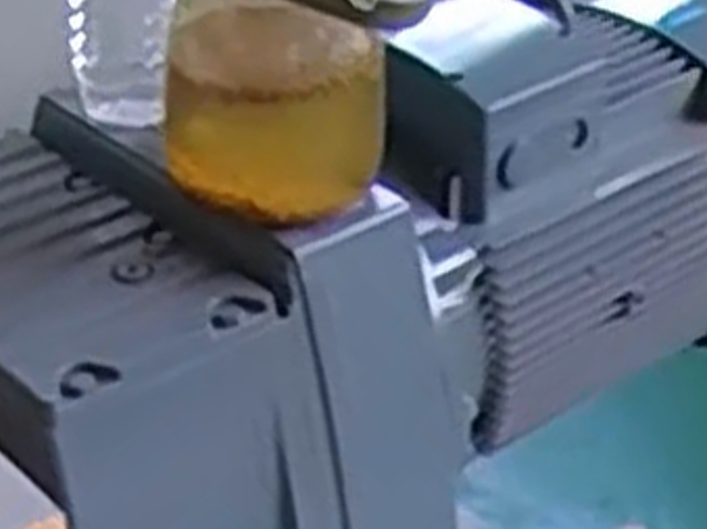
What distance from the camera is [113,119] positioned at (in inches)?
39.04

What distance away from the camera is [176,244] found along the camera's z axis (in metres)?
0.897

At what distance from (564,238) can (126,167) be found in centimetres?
27.3

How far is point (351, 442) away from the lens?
2.941 feet

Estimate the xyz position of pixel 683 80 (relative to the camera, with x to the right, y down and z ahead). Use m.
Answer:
(0.222, -0.125, 1.117)

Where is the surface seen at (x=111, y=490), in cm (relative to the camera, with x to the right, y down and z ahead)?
(-11.9, 11.1, 80.2)

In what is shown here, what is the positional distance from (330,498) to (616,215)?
275 mm

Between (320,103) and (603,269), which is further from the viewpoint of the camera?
(603,269)

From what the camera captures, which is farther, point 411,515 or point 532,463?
point 532,463

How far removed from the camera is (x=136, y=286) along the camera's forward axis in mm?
851

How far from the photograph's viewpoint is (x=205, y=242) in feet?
2.909

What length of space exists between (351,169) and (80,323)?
0.166 meters

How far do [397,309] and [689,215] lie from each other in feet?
0.885

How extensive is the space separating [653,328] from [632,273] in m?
0.060

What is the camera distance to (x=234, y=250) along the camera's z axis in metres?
0.869

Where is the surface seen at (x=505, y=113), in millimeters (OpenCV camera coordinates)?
(92, -92, 992)

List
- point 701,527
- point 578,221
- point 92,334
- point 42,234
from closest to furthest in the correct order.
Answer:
point 92,334 < point 42,234 < point 578,221 < point 701,527

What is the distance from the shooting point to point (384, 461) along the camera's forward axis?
0.922 m

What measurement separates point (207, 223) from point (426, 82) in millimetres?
176

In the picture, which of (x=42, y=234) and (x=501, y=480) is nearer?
(x=42, y=234)

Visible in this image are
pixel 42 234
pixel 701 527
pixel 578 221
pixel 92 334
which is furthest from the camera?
pixel 701 527

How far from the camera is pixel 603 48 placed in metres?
1.073

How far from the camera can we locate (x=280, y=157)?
0.832 m
